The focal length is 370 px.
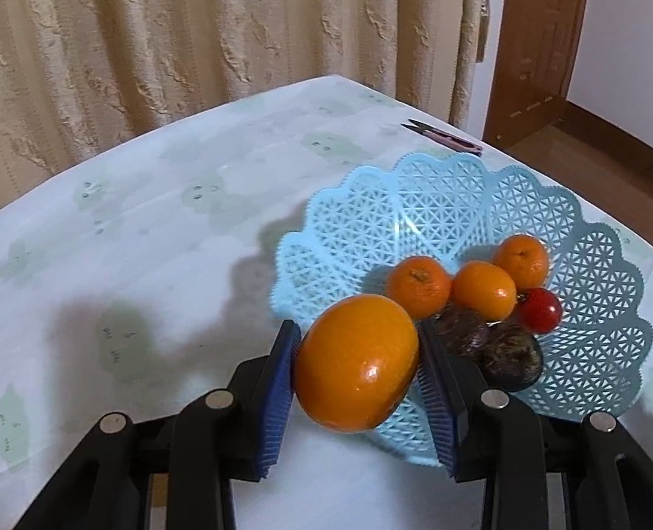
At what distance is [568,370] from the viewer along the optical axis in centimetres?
17.1

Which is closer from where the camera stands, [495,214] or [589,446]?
[589,446]

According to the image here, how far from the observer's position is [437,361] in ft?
0.302

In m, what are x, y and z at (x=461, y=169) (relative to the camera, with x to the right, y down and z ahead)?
(0.098, -0.069, 0.248)

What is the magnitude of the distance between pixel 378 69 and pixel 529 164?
1279mm

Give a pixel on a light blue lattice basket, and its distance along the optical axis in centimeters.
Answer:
(594,284), 19.0 centimeters

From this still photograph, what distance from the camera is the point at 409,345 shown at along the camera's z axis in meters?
0.105

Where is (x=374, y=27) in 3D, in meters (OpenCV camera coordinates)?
(0.096, -0.518, 0.678)

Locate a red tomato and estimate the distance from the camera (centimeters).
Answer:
(540, 311), 19.2 centimeters

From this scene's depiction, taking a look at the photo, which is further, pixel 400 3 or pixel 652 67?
pixel 652 67

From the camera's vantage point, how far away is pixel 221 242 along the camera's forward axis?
0.924ft

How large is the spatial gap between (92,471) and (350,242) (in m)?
0.202

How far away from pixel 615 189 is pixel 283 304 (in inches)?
82.01

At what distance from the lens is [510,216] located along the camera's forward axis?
9.49 inches

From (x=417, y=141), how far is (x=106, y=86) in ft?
1.812

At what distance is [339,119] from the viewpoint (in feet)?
1.324

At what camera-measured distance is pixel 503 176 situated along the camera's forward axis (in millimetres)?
239

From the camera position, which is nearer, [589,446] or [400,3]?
[589,446]

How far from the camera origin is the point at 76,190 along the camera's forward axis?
338 mm
